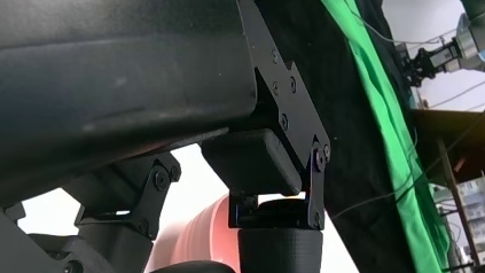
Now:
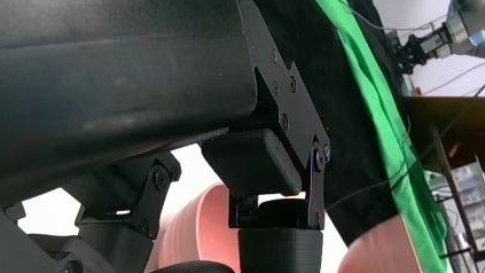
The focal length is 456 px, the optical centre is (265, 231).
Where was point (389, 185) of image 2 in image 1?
[394, 197]
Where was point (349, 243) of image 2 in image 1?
[353, 254]
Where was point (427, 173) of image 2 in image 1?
[431, 186]
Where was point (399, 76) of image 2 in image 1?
[407, 88]
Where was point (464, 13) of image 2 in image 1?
[475, 28]
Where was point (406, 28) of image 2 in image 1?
[415, 41]
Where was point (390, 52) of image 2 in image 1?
[399, 64]
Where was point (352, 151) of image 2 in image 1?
[359, 162]
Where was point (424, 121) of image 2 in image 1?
[431, 134]
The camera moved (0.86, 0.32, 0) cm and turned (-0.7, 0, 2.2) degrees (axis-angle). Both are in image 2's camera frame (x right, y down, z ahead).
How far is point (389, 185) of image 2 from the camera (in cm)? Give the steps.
Match in image 1: (394, 197)
Lens distortion: small
Corrected for the turn = (394, 197) rotated by (0.7, 0, -2.2) degrees = (393, 186)
Shift in x = 393 - 389 = 4 px, too small to triangulate
Depth ≈ 102.6 cm
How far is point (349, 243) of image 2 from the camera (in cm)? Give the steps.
Match in image 1: (353, 254)
Lens distortion: small
Corrected for the turn = (353, 254) rotated by (0.7, 0, -2.2) degrees = (354, 245)
Shift in x = 354 - 349 = 5 px, too small to triangulate
Depth ≈ 113.3 cm
